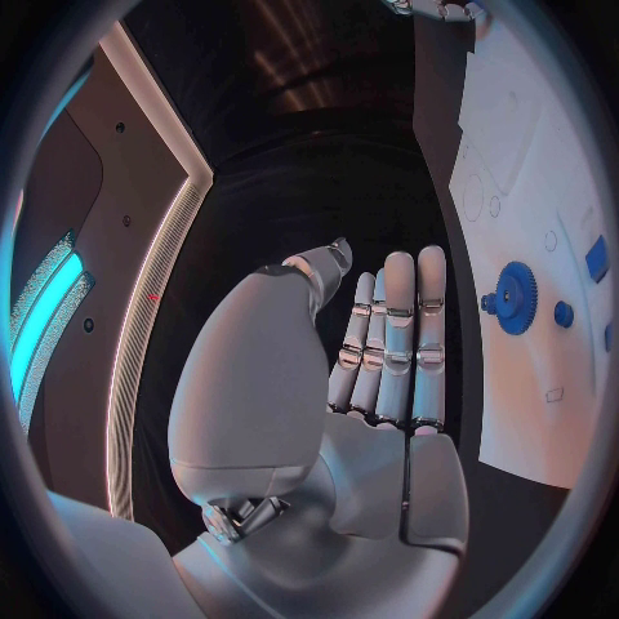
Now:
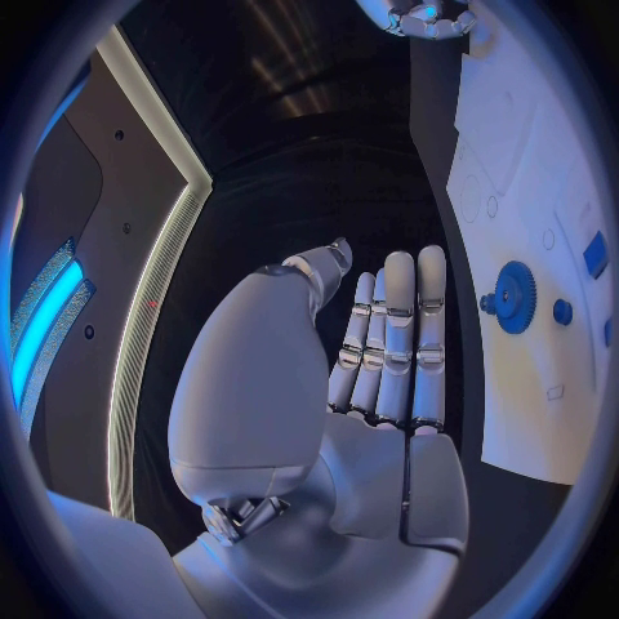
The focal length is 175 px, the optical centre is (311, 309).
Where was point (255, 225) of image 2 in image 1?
[256, 219]
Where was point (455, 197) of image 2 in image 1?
[458, 196]
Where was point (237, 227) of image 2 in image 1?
[238, 221]
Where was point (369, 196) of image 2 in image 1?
[371, 193]
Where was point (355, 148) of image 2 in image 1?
[357, 144]
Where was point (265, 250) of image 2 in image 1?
[265, 245]
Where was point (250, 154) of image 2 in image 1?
[252, 148]
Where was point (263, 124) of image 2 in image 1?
[265, 118]
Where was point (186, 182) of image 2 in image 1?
[187, 175]
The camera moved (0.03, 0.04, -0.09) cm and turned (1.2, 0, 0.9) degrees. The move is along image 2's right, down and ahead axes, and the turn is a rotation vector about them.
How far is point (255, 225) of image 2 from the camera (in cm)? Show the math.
Match in image 1: (256, 219)
Lens distortion: too large to triangulate
Depth by eye: about 97.9 cm
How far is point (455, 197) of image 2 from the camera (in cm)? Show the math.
Match in image 1: (458, 196)
Lens distortion: too large to triangulate
Depth by eye: about 22.3 cm
